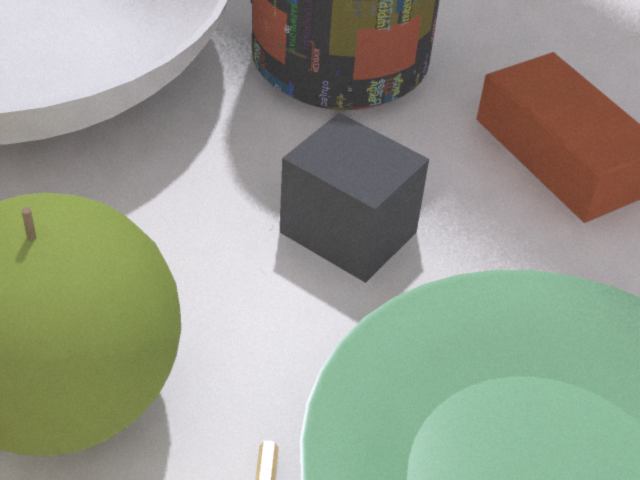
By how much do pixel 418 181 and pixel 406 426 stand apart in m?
0.090

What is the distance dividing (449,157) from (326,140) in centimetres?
7.3

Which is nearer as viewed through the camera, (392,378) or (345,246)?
(392,378)

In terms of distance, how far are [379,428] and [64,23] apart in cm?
25.2

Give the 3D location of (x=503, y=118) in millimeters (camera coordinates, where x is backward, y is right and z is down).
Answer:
(-425, 74, -49)

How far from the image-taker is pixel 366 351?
1.089ft

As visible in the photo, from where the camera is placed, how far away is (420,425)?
1.081 ft

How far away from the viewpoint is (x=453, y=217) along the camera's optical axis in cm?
40.2

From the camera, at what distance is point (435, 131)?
17.23 inches

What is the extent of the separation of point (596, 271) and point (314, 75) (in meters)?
0.136

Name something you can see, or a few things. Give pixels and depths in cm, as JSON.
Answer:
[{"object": "block", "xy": [564, 134], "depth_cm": 40.0}]

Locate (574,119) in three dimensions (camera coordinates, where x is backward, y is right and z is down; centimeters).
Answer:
(-40.7, 9.8, -4.7)

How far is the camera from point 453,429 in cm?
32.9

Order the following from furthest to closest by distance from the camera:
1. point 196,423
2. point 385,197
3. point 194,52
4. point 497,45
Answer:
point 497,45
point 194,52
point 385,197
point 196,423

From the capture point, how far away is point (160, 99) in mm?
442

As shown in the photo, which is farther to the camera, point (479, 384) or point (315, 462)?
point (479, 384)

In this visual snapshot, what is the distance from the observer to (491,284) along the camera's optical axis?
0.353m

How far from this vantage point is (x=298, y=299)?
369 mm
